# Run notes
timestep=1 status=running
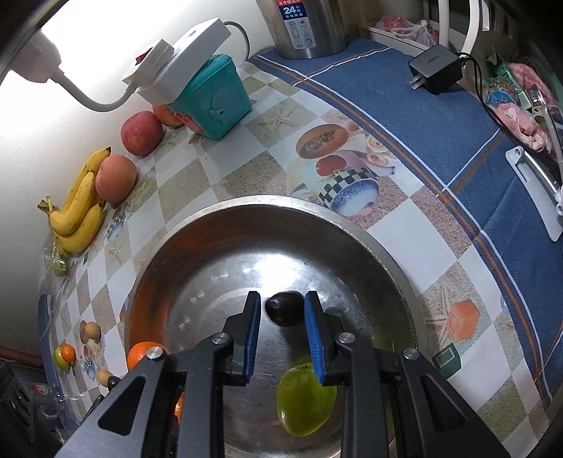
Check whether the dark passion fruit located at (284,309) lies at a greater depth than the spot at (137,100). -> No
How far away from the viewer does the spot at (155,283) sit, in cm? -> 16.7 centimetres
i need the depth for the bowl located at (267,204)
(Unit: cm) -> 14.1 centimetres
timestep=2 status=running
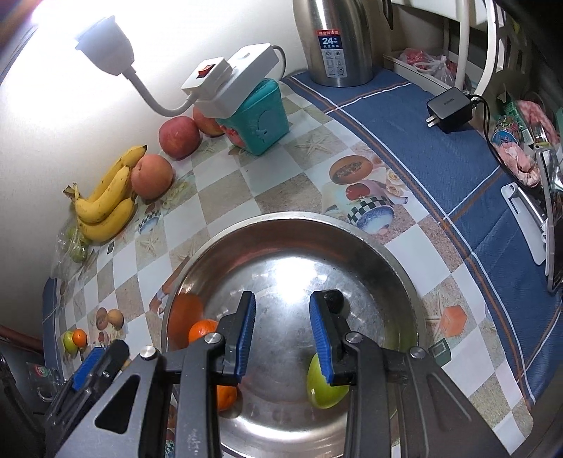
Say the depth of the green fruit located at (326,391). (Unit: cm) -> 12.6 centimetres
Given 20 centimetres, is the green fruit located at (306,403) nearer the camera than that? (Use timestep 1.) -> Yes
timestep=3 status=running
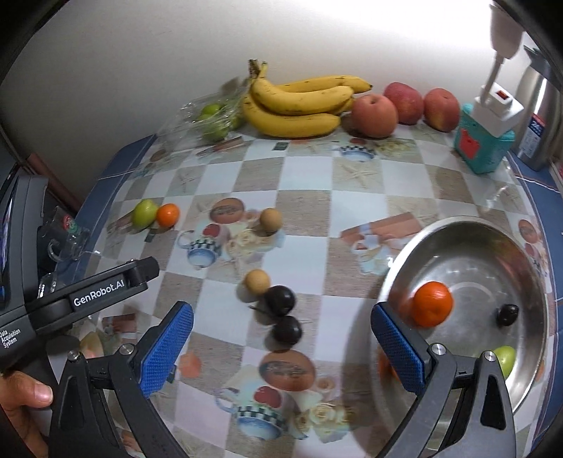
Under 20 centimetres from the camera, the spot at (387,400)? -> Yes
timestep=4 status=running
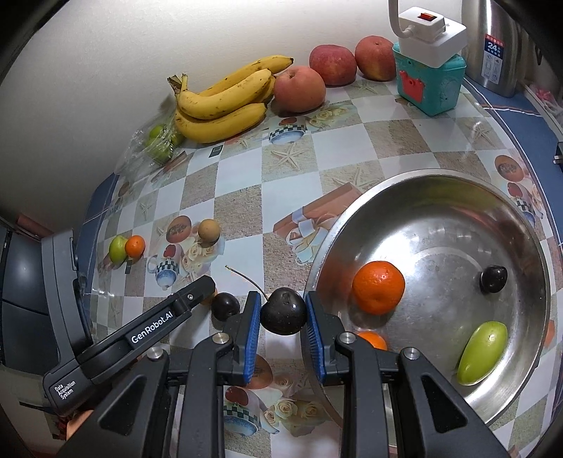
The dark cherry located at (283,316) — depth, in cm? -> 11.2 centimetres
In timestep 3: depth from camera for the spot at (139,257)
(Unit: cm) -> 27.8 centimetres
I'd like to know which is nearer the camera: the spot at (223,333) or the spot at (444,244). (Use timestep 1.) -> The spot at (223,333)
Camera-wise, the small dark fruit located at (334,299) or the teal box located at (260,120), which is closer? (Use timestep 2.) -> The small dark fruit
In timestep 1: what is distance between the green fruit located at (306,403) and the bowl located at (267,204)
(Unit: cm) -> 12.6 centimetres
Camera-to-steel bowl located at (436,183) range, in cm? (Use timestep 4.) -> 14.5 centimetres
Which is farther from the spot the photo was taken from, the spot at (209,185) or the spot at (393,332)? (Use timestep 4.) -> The spot at (209,185)
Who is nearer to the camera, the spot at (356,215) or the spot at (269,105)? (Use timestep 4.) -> The spot at (356,215)
